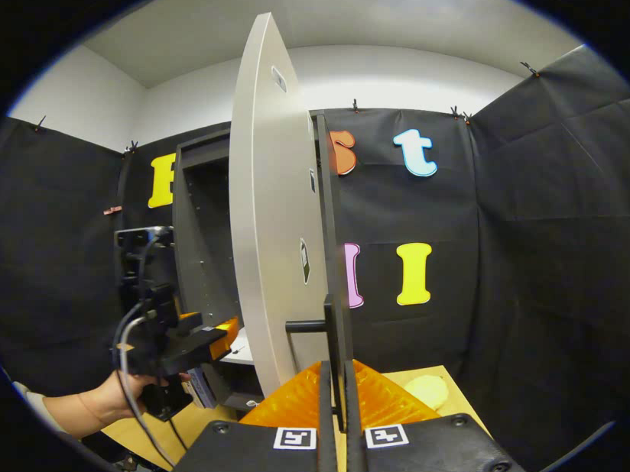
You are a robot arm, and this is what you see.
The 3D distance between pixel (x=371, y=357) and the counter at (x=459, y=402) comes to 50.5 cm.
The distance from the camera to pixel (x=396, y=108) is 96.9 cm.
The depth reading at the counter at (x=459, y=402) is 47.5 cm.
